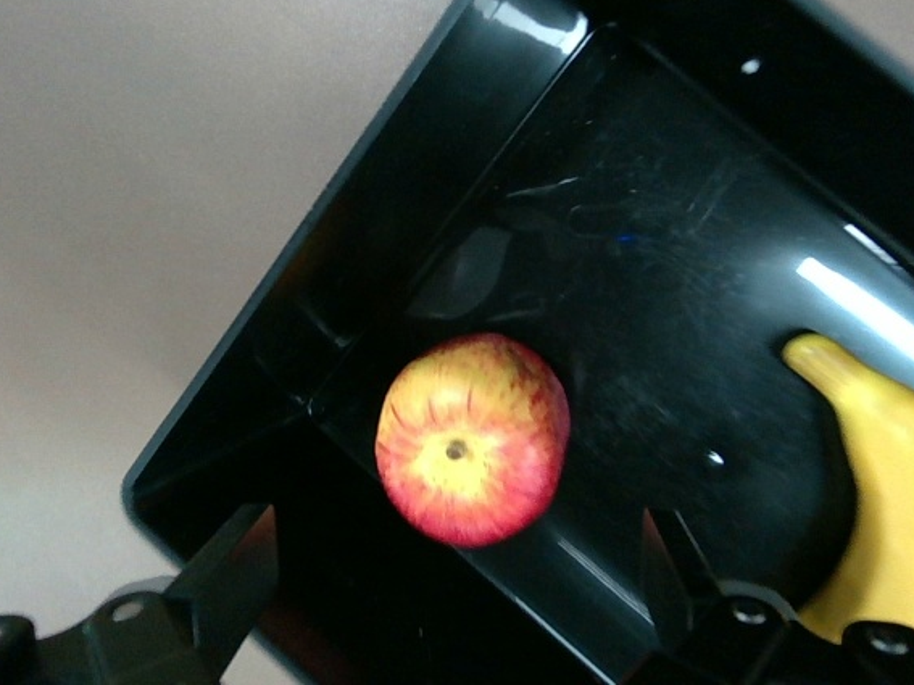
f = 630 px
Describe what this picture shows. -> A red and yellow apple and part of a banana lie in a shiny black tray, with the dark fingers of a gripper visible along the bottom edge.
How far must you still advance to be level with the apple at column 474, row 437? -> approximately 4.1 cm
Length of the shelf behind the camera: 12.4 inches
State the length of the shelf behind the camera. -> The shelf behind the camera is 12.4 inches long.
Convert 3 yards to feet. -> 9 feet
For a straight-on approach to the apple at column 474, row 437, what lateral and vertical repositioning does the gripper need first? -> right: 0.3 cm / up: 1.6 cm
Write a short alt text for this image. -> Apple and banana in a black tray, seen from above a gripper.
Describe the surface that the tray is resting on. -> The tray rests on a plain, light beige-grey surface.
